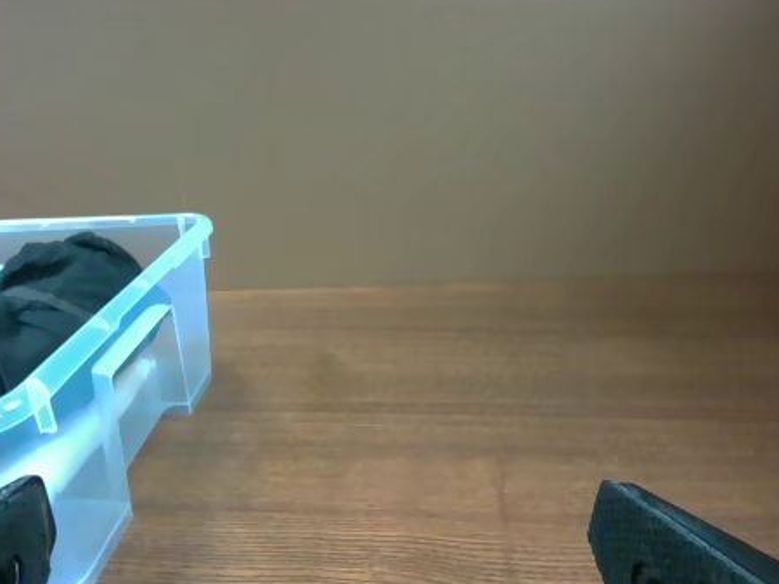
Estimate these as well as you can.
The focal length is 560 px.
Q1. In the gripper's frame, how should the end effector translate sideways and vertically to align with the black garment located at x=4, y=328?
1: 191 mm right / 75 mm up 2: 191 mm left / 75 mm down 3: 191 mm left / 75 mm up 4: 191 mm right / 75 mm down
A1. 2

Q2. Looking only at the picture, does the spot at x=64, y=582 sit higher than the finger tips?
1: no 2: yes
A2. 1

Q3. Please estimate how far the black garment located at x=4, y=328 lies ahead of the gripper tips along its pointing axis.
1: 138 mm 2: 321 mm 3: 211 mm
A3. 3

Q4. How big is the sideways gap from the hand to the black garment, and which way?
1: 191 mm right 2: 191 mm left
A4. 2

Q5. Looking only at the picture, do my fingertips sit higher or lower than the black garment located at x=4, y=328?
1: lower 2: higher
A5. 1

